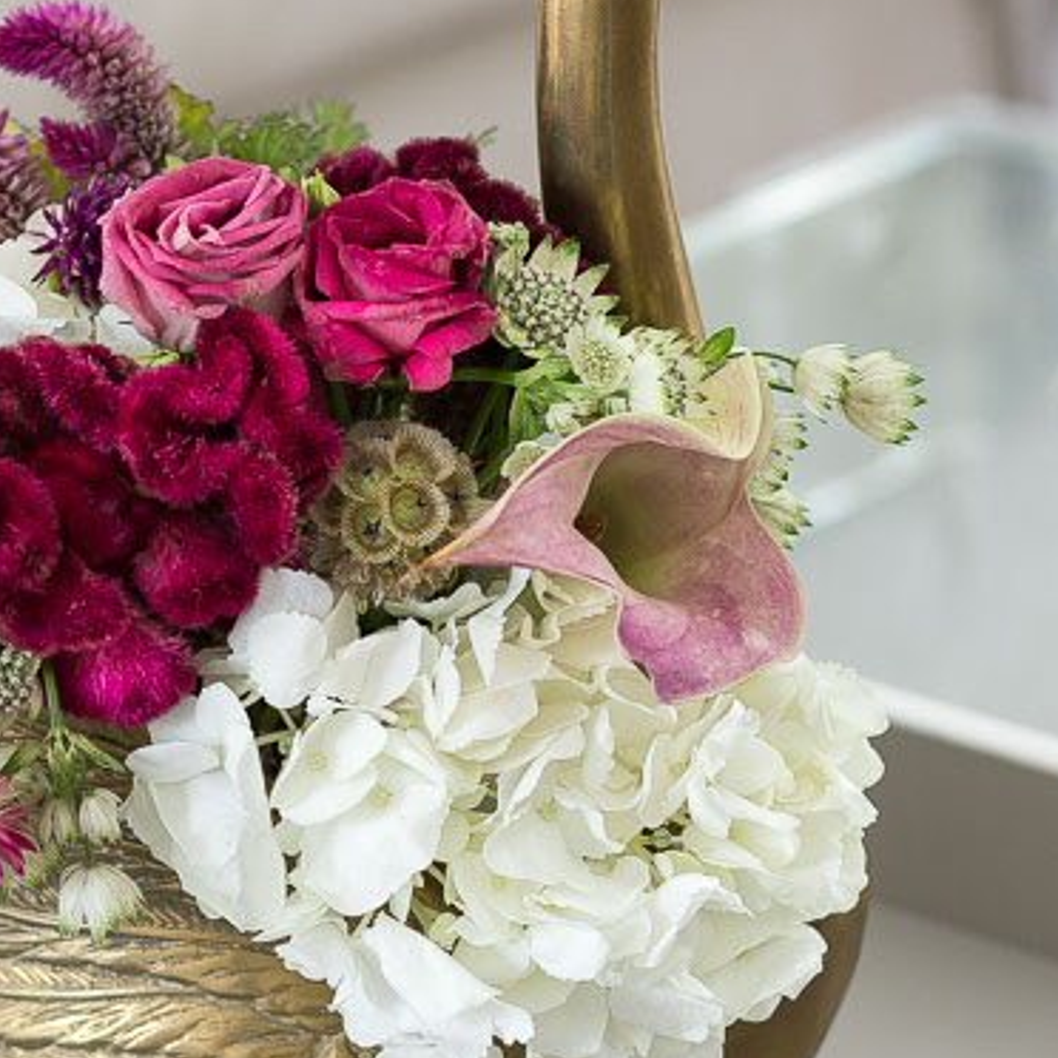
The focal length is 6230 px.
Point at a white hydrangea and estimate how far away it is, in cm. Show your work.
Pixel: (510, 834)
Opposite edges: (135, 766), (854, 894)
Size in pixels = sqrt((854 - 135)^2 + (894 - 766)^2) = 730 px
Physical size ≈ 13.0 cm
Distance from the camera = focal length * physical size / size in pixels = 6230 * 13.0 / 730 = 110.9 cm
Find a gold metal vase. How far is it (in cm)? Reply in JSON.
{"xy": [211, 1013], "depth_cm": 112.7}
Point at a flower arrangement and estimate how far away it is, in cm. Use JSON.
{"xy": [223, 581], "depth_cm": 108.7}
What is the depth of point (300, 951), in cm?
111.0
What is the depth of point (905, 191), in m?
1.882
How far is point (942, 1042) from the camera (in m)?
1.316
